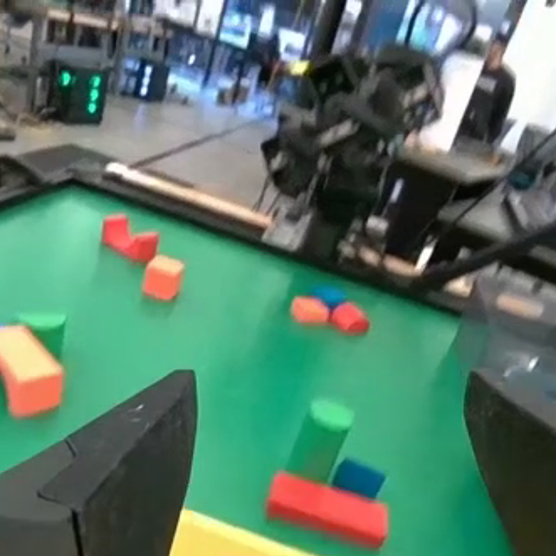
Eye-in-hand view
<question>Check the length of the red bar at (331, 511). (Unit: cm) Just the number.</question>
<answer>7.6</answer>
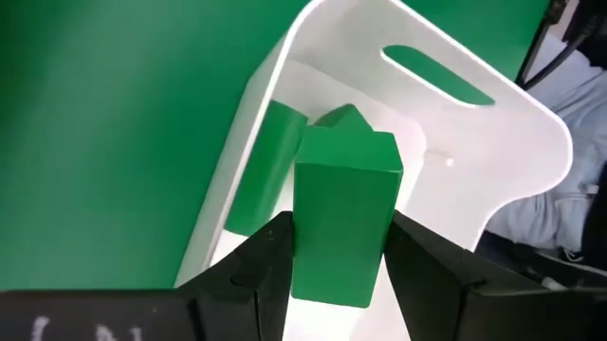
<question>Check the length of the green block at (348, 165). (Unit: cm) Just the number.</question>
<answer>6.1</answer>
